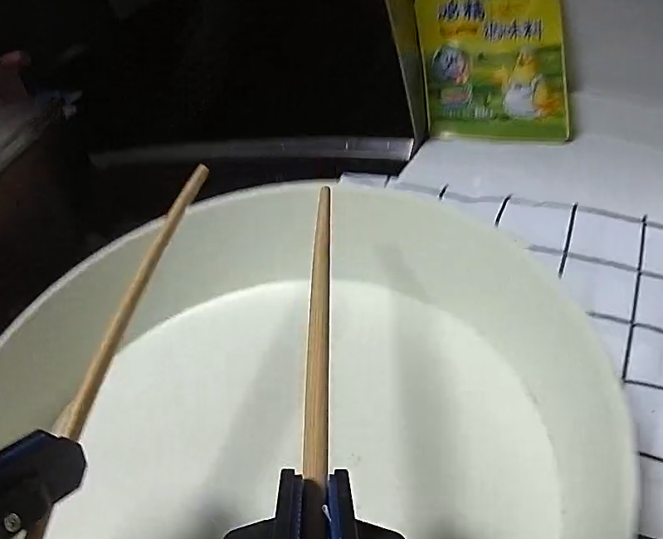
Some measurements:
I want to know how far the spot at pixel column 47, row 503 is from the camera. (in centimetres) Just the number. 11.8
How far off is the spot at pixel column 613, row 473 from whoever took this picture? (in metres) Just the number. 0.118
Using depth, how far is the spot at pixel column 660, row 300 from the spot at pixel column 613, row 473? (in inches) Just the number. 6.8
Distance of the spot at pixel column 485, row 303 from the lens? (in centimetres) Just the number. 21.8
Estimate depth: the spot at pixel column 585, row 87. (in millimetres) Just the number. 394
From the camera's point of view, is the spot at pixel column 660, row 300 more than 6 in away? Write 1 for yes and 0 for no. 1
